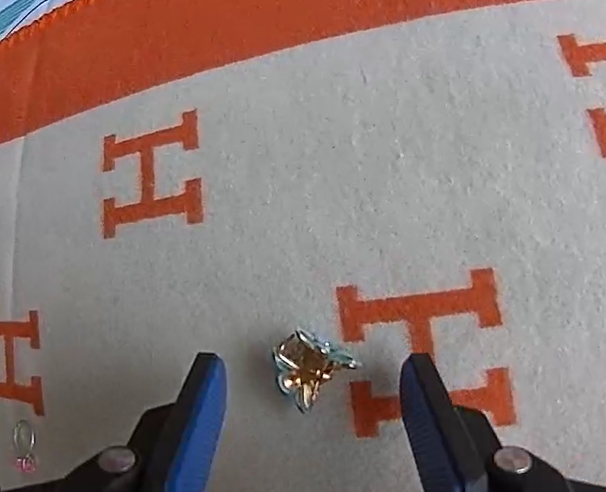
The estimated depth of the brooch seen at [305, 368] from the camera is 13.6 cm.
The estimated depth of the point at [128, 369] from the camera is 16.5 cm.
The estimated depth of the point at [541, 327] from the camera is 12.3 cm.
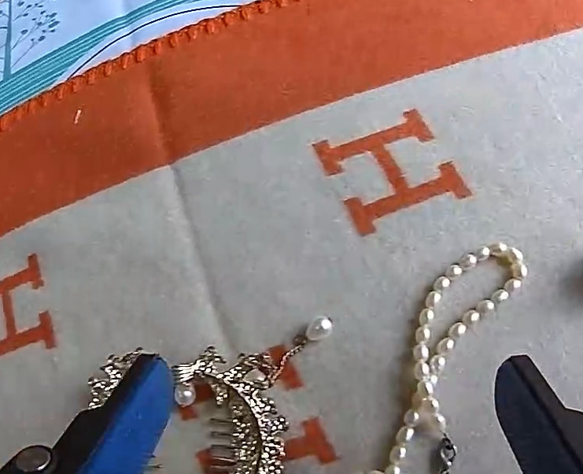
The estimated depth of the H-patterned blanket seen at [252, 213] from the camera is 18.4 cm.
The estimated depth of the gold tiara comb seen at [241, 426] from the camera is 15.4 cm.
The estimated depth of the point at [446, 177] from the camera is 17.7 cm.
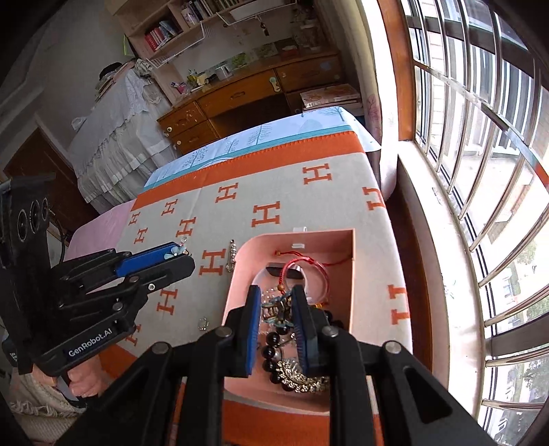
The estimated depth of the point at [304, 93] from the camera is 80.4 cm.
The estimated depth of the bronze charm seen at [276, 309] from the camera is 12.9 cm.
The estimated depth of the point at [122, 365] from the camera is 26.4 cm.
